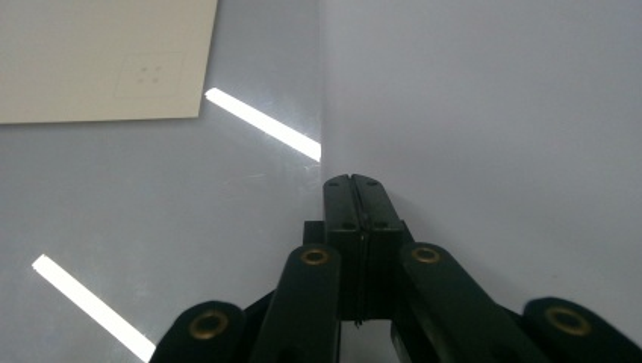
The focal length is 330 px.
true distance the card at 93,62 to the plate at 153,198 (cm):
9
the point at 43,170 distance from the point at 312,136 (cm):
12
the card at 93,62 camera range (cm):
17
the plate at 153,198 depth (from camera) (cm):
14
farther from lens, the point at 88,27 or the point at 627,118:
point at 88,27
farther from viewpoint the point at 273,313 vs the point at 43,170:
point at 43,170
